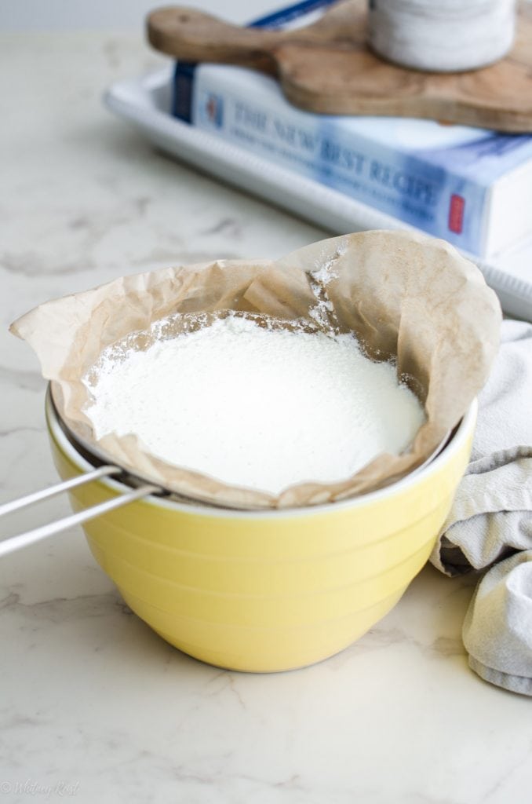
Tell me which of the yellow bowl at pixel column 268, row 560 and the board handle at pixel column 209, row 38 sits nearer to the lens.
the yellow bowl
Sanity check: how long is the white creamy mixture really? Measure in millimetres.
168 millimeters
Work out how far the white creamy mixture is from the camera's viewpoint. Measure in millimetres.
820 millimeters
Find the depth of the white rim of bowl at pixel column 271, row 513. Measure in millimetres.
734 millimeters
